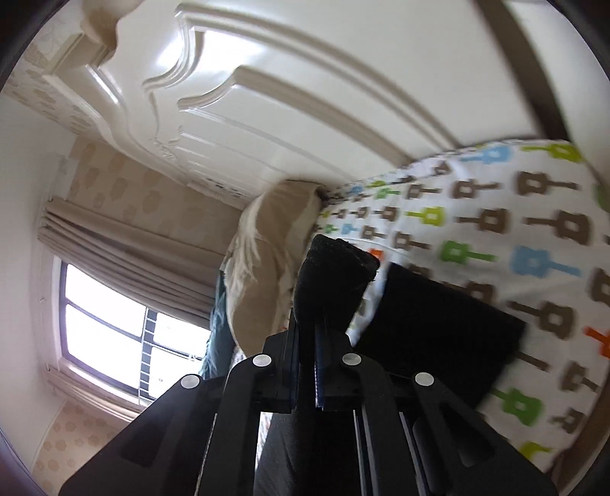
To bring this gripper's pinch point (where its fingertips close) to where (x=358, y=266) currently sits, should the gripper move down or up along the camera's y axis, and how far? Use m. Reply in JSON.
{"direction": "up", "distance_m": 0.032}

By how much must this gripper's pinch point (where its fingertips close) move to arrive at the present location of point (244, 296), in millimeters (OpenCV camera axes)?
(-133, 46, 334)

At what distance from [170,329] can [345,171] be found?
80.12 inches

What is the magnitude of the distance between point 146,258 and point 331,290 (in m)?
1.85

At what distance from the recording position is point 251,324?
1.522 feet

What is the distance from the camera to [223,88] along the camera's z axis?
0.20 meters

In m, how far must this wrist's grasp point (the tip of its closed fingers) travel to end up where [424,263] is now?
0.10

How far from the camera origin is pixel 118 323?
5.228ft

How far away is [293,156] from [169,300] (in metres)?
1.61

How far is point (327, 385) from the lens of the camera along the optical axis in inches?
2.65

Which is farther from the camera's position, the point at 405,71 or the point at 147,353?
the point at 147,353

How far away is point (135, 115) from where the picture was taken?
1.069 feet

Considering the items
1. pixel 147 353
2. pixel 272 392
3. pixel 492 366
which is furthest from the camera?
pixel 147 353

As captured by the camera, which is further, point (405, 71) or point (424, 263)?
point (424, 263)

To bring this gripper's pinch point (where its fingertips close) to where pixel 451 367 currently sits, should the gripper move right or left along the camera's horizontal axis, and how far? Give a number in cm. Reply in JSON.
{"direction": "right", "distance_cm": 8.7}

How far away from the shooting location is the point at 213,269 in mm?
1690

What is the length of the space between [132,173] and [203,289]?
3.659 feet

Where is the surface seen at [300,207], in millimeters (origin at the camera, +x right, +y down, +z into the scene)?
(-15, -96, 455)

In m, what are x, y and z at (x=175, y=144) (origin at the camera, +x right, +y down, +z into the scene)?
(-0.335, -0.279, 0.468)

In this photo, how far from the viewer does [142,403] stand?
64.49 inches

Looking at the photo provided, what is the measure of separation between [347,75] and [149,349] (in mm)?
2370

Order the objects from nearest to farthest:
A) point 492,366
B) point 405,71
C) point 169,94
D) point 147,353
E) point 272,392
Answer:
point 272,392
point 492,366
point 405,71
point 169,94
point 147,353

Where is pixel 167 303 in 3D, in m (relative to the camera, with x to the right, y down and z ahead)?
(-1.041, 0.352, 1.479)

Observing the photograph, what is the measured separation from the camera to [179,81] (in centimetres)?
19.8

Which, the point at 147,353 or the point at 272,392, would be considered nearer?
the point at 272,392

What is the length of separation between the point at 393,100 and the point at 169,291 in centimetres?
181.7

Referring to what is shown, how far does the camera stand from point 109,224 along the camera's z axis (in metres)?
1.35
